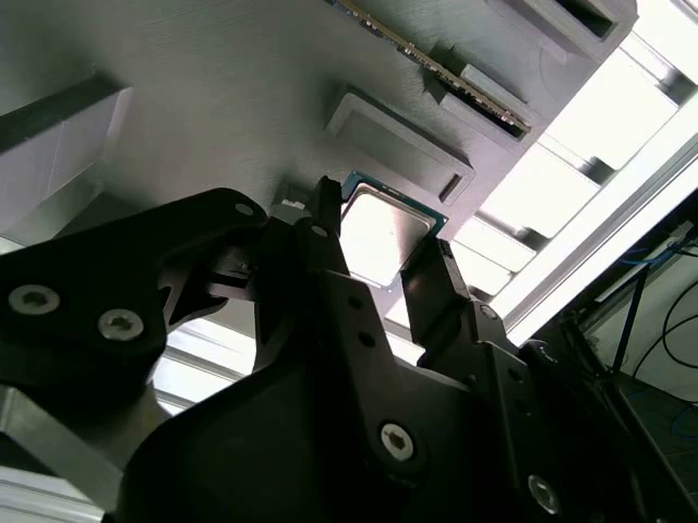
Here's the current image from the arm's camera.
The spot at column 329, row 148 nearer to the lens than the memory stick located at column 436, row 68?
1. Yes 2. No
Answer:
2. No
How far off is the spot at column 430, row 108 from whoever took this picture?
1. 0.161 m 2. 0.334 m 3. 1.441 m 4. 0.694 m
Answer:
1. 0.161 m
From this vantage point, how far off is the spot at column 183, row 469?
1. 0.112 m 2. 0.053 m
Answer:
2. 0.053 m
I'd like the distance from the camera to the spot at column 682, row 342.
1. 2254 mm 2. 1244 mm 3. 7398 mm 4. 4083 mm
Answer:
2. 1244 mm
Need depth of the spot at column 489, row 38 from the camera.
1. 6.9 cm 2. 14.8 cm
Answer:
2. 14.8 cm
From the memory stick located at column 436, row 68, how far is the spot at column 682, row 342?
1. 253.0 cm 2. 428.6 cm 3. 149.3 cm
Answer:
3. 149.3 cm
